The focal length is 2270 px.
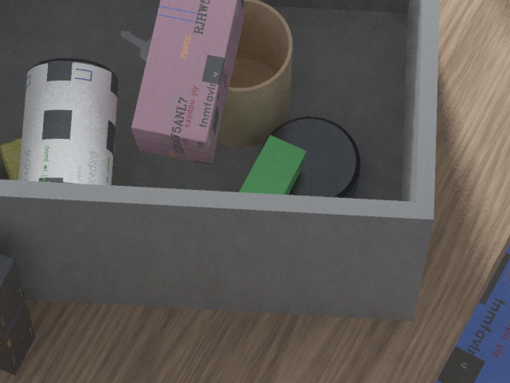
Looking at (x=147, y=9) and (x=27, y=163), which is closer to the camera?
(x=27, y=163)

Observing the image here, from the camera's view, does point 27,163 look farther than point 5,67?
No

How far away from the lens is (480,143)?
1.95 meters

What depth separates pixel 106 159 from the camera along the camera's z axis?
1.80m

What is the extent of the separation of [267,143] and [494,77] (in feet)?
0.76

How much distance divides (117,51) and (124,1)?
4.9 centimetres

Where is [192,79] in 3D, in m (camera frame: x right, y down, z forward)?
(-0.049, -0.088, 1.773)

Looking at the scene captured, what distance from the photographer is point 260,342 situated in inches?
74.00

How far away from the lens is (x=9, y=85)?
1.97 meters

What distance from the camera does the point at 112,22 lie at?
199.3cm

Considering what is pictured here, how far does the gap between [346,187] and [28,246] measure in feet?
0.93

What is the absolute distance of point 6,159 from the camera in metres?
1.90

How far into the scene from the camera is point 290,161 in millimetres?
1868

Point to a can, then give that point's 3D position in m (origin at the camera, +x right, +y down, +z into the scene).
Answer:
(68,122), at (-0.147, -0.054, 1.791)

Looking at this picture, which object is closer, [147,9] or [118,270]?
[118,270]

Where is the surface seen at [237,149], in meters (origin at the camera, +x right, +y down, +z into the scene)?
(-0.015, -0.036, 1.946)

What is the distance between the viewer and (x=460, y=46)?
1.99m

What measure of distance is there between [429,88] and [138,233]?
249 mm
